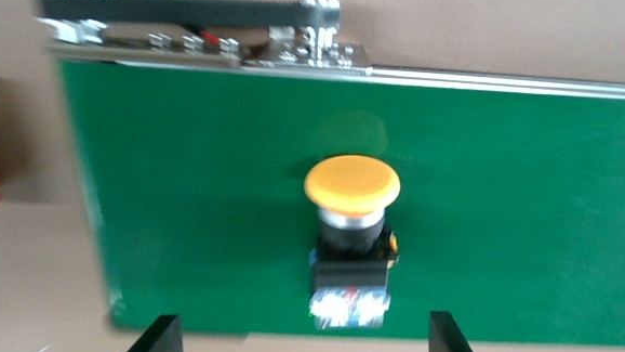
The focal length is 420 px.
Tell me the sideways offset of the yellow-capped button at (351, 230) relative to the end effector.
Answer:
right: 1.8 centimeters
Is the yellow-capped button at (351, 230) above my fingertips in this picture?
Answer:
yes
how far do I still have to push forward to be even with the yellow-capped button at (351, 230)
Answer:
roughly 2.2 centimeters
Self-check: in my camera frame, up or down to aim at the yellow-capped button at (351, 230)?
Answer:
up
